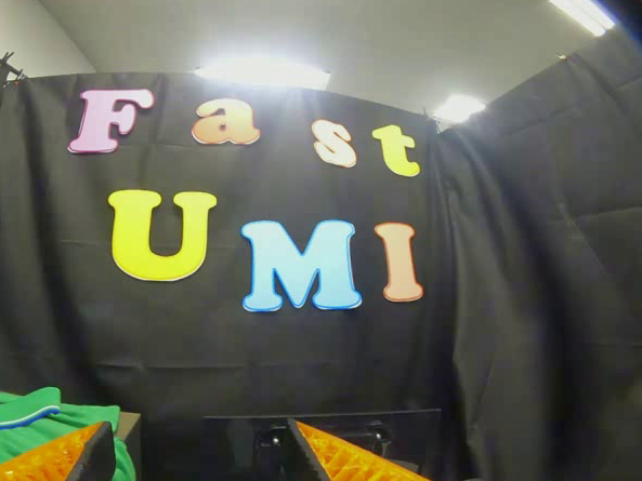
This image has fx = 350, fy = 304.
distance camera to the spot at pixel column 170, row 226: 39.9 in.
spatial distance the spot at pixel column 279, row 393 to the spot at pixel column 79, row 188: 37.9 in.
range delta the spot at pixel column 247, row 57 minus the spot at pixel column 36, row 472: 101.8 in.
depth at the spot at pixel column 279, row 393: 37.6 in.
range to the spot at pixel column 79, row 188: 35.6 in.
